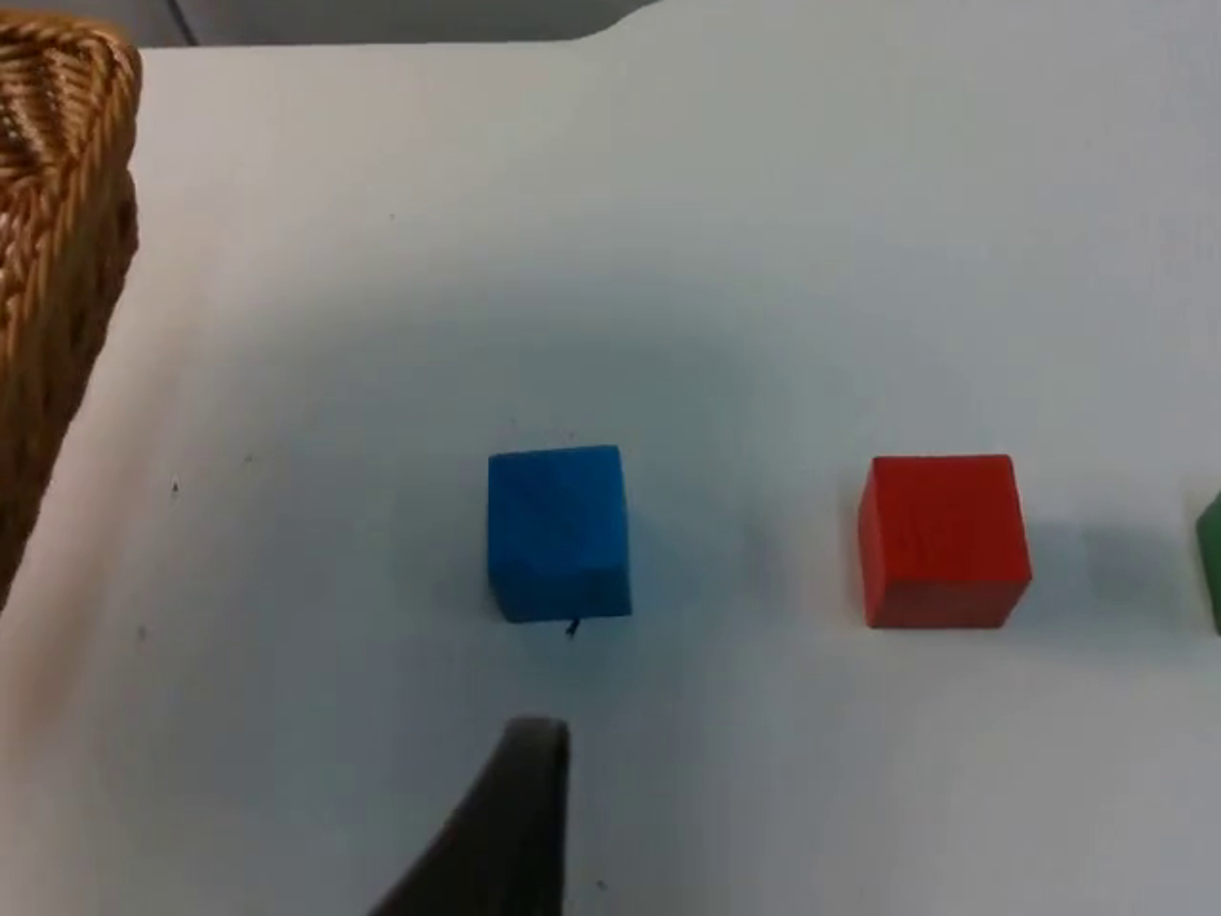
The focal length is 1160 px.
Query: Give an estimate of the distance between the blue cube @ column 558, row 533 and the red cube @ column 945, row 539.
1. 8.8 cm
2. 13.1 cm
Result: 2
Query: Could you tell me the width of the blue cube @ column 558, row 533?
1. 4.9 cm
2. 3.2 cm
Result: 1
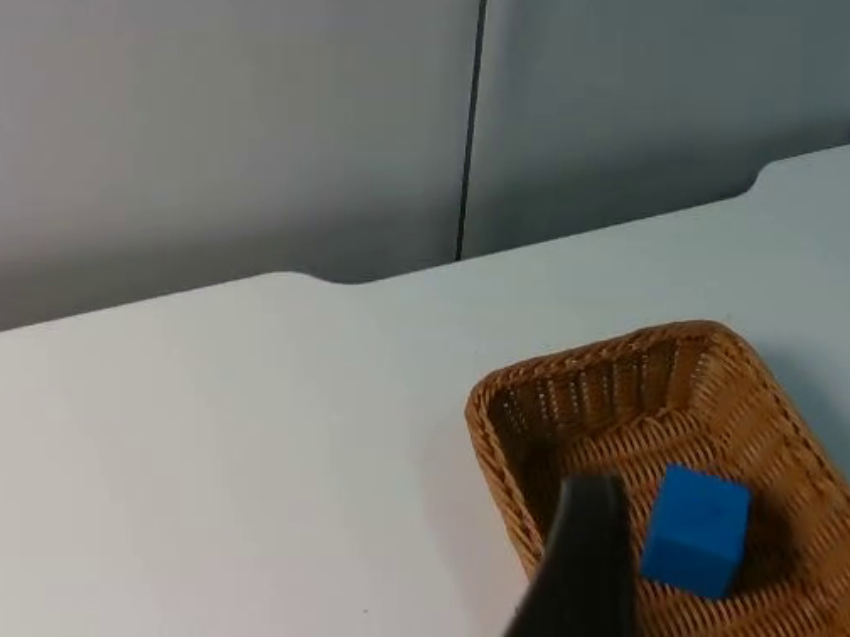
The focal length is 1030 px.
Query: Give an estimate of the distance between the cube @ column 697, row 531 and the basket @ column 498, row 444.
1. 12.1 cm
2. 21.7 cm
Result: 1
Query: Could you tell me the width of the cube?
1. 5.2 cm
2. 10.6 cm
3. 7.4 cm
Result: 1
